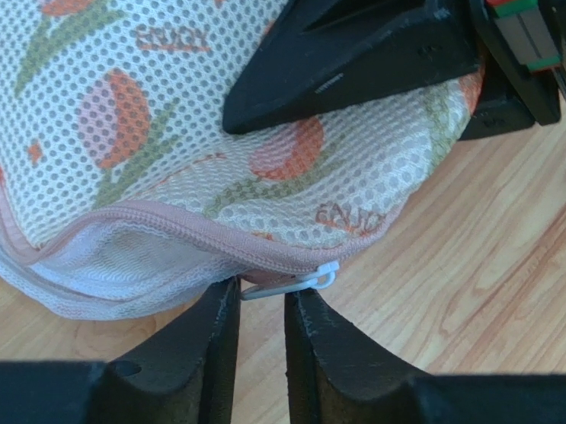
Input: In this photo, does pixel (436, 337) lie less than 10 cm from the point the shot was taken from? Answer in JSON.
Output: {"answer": false}
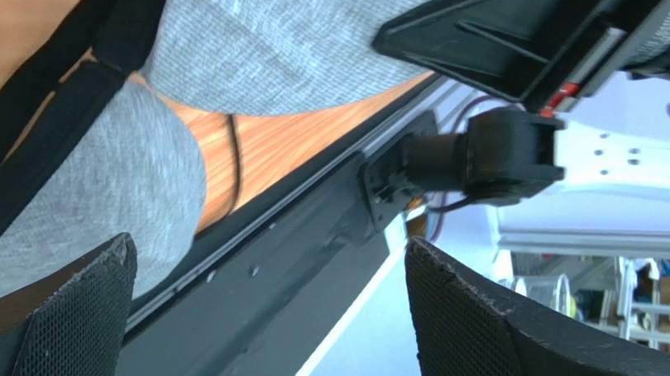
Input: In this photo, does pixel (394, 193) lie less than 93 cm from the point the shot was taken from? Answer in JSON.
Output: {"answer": true}
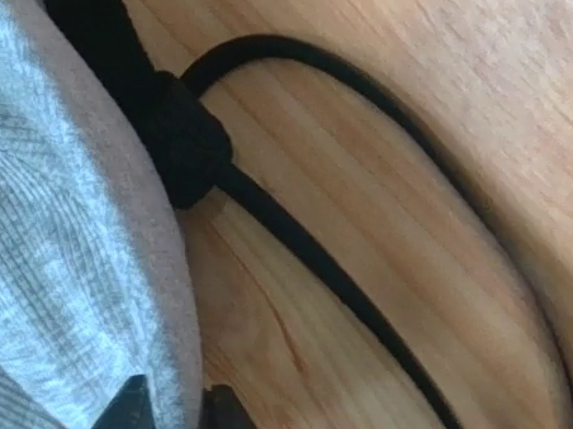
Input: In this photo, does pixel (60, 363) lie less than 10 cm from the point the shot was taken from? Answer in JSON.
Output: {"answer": false}
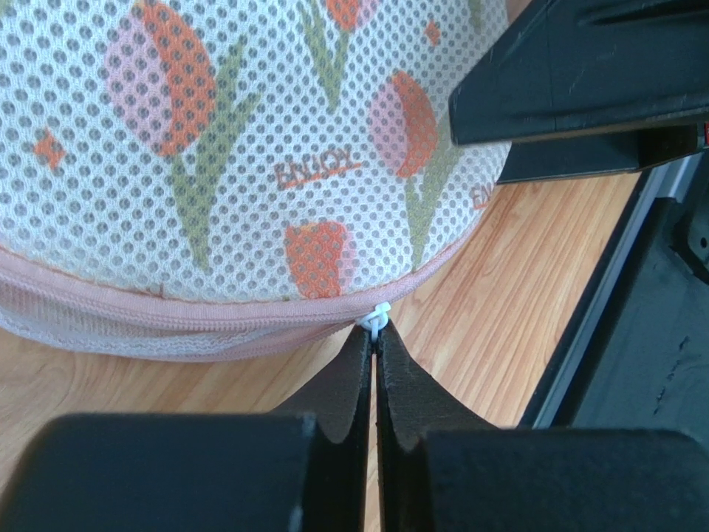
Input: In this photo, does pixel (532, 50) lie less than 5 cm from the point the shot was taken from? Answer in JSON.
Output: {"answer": false}
